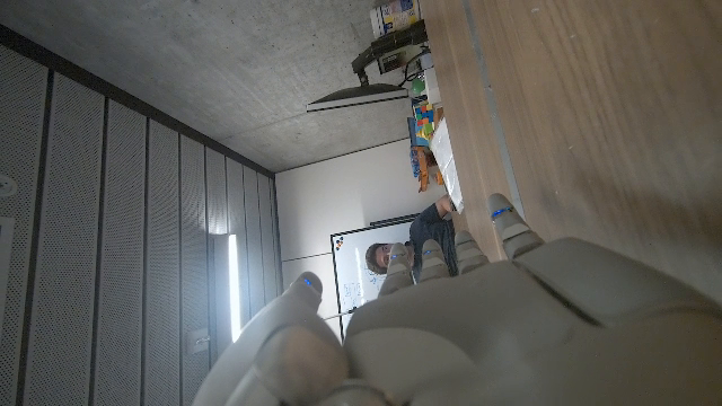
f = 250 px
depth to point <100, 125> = 1.24 metres
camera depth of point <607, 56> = 0.11 metres
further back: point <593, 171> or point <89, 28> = Point <89, 28>
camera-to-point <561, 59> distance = 0.14 metres
